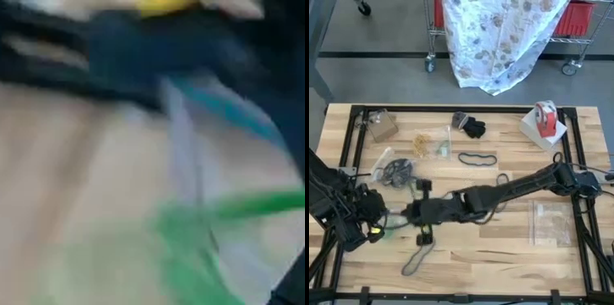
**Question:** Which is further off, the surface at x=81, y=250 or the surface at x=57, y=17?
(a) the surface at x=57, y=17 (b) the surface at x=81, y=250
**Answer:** (a)

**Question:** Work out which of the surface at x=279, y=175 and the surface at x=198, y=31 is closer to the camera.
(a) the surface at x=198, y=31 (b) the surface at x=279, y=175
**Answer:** (a)

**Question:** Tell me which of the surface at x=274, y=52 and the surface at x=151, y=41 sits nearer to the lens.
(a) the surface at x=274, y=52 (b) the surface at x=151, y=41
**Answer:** (b)

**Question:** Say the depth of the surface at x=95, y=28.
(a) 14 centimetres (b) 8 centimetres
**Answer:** (a)

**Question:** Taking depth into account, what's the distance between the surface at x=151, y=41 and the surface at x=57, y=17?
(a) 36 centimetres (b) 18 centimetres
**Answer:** (a)

